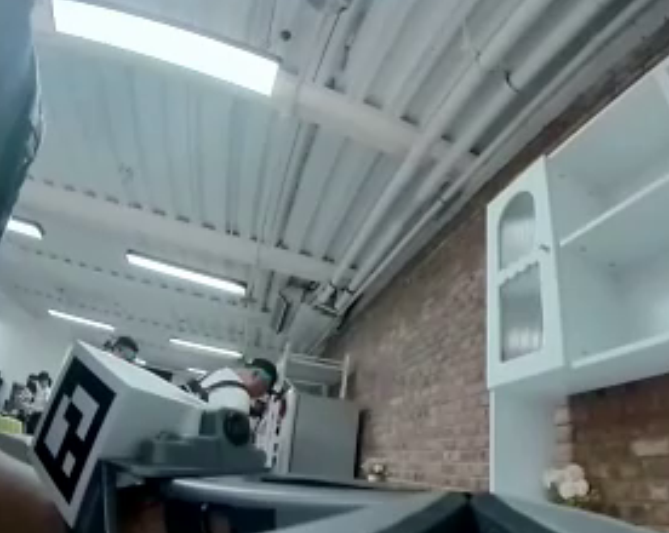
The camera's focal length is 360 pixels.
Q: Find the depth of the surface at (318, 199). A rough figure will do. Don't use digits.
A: three hundred fourteen centimetres
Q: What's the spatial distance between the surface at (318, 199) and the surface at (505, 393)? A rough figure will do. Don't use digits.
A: two hundred forty-seven centimetres
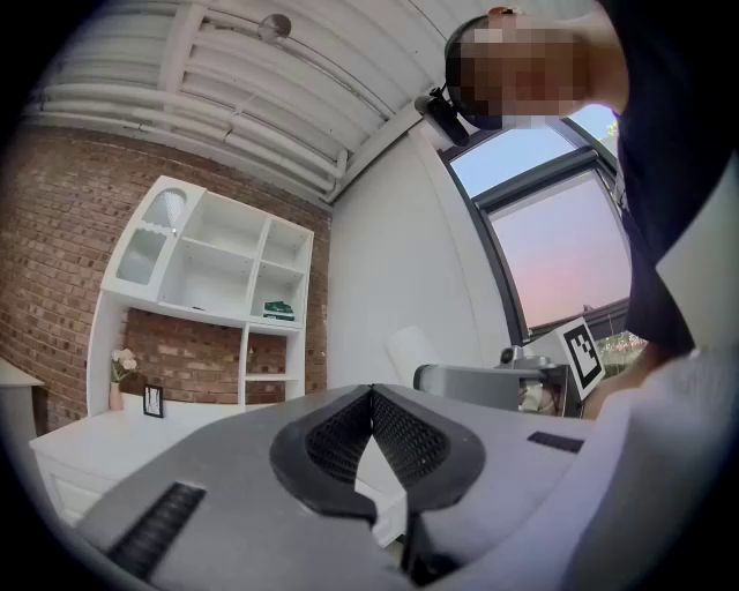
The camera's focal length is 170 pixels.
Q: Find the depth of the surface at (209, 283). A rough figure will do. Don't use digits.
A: eighty centimetres
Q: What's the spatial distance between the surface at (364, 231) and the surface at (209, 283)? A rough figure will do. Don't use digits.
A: one hundred eight centimetres
